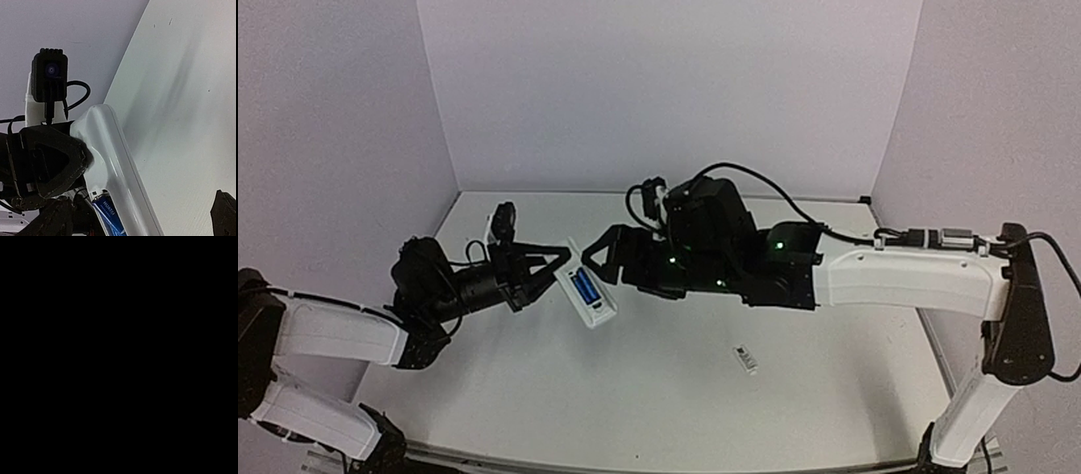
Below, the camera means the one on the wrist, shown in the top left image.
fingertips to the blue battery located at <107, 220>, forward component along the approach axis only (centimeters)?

1 cm

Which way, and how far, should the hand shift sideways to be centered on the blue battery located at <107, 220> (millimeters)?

24 mm to the left

